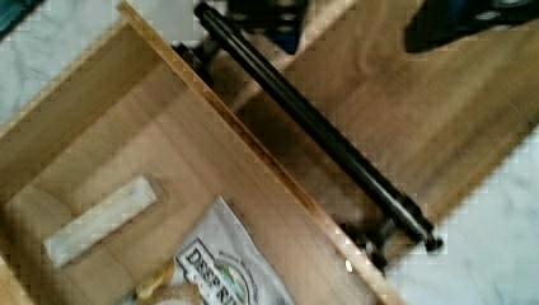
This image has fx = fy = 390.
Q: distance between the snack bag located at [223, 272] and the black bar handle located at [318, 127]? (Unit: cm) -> 15.8
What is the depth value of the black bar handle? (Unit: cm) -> 34.3
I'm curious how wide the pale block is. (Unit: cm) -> 3.0
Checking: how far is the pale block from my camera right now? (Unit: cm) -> 38.0
